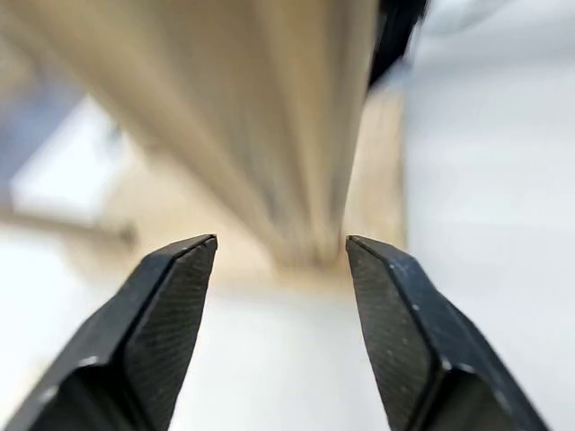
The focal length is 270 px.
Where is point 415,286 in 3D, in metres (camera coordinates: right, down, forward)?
(0.029, 0.013, 0.062)

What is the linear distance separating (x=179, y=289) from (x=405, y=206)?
12.6 centimetres

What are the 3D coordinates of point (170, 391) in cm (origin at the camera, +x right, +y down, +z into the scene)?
(-2.8, 3.8, 6.4)

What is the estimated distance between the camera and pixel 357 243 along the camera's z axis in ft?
0.282

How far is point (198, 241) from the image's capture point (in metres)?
0.086

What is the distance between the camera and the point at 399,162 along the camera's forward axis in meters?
0.164

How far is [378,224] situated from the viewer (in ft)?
0.483

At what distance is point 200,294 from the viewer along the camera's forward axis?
8.5 cm

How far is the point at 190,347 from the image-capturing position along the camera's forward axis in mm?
76

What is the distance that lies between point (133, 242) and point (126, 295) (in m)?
0.168

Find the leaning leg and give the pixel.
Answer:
(296, 116)

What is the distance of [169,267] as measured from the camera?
2.67 inches

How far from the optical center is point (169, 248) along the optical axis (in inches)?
3.08
